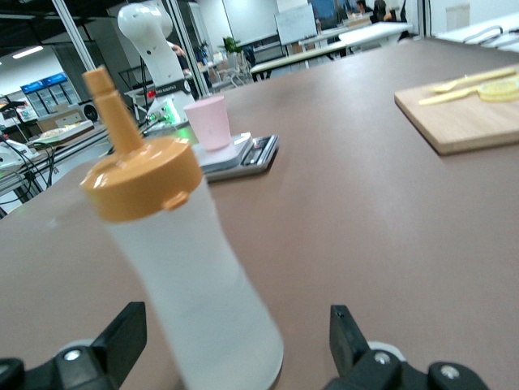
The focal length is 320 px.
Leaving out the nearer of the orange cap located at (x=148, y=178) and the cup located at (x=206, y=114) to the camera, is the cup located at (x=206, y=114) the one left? yes
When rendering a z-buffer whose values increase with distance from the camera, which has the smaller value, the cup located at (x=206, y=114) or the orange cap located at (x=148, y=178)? the orange cap
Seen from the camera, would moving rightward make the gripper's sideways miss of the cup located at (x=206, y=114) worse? yes
